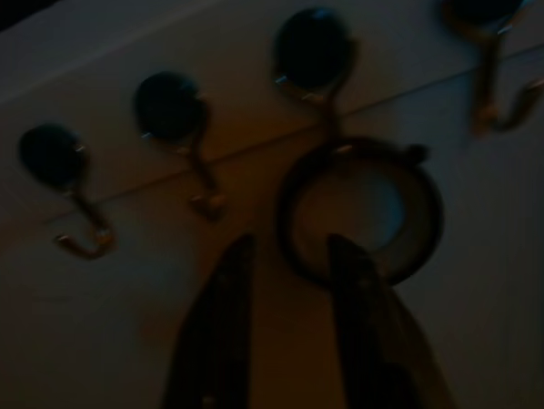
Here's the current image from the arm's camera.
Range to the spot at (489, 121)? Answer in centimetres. 10.1 centimetres
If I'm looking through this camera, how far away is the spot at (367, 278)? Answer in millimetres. 85 millimetres
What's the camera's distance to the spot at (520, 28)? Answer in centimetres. 8.9 centimetres
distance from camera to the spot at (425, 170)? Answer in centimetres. 11.0 centimetres
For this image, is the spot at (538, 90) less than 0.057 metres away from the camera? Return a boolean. False
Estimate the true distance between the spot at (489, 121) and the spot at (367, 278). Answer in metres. 0.058 metres
